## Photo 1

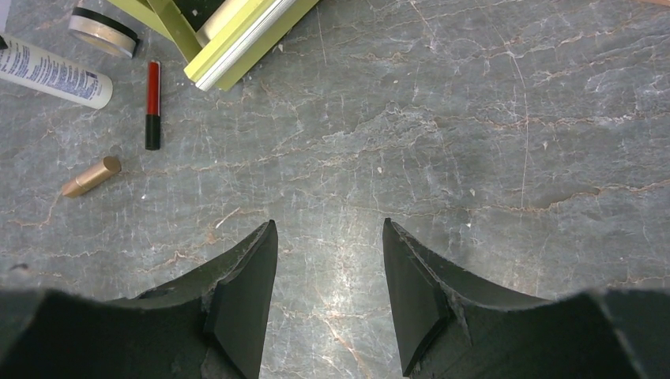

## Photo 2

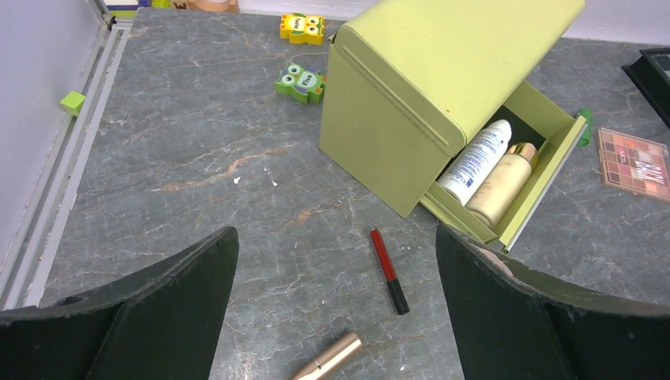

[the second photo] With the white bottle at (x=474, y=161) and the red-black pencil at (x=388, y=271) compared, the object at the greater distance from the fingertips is the white bottle.
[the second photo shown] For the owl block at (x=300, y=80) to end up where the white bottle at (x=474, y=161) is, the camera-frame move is 21.9 centimetres to the right, 12.5 centimetres down and 8.2 centimetres back.
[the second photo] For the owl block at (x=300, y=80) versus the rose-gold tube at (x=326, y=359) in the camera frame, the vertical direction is up.
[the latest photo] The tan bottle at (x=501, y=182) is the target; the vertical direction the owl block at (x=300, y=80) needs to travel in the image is down.
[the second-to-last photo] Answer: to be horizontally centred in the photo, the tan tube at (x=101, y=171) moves right.
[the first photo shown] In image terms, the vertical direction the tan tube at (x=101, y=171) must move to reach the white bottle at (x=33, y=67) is up.
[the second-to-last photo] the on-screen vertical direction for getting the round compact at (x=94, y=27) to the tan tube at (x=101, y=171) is down
